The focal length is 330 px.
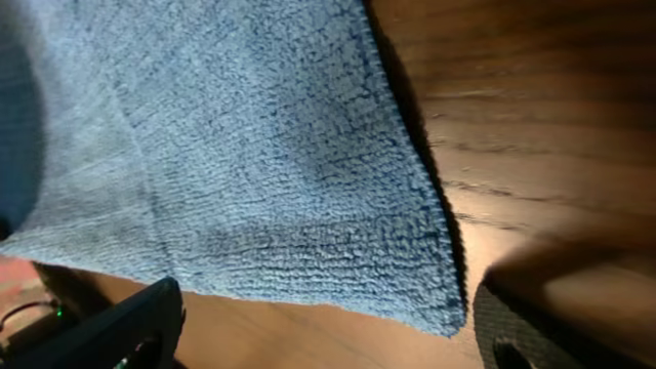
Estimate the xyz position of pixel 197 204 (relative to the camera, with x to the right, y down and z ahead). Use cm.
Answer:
(-5.8, 1.0, 15.0)

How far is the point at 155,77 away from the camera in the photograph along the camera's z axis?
13.8 centimetres

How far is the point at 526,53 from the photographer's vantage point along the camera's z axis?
0.066 m

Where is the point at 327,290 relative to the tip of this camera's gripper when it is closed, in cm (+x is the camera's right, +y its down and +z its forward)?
(0.1, 0.4, 2.7)

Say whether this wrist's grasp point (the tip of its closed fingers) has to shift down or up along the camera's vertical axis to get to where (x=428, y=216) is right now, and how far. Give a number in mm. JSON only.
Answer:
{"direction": "up", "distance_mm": 25}

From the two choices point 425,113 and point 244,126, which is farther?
point 244,126

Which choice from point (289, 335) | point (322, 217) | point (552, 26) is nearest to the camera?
point (552, 26)

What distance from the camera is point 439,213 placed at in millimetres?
91

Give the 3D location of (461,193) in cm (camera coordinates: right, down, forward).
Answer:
(3.5, 0.3, 8.5)

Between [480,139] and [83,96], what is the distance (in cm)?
21.1

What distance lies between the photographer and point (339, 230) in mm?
111

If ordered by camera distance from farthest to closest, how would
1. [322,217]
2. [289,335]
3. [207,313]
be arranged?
[207,313], [289,335], [322,217]

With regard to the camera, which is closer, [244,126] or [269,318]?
[244,126]

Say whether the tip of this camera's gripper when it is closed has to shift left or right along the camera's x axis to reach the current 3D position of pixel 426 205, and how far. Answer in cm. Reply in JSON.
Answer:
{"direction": "right", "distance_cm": 2.8}

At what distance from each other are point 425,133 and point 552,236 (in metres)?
0.037

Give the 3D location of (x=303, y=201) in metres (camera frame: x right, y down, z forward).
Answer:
(-0.007, 0.006, 0.114)

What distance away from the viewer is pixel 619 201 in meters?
0.066

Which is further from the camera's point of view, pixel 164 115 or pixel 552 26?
pixel 164 115

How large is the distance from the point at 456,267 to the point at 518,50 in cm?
5.8

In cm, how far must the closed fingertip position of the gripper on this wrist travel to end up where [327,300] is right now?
3.6

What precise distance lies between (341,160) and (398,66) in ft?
0.105

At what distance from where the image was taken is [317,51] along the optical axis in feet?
0.311

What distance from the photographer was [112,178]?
194mm

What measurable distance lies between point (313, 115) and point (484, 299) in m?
0.070

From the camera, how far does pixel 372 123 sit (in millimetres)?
93

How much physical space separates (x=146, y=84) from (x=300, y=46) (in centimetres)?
8.7

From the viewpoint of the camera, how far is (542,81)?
0.217 ft
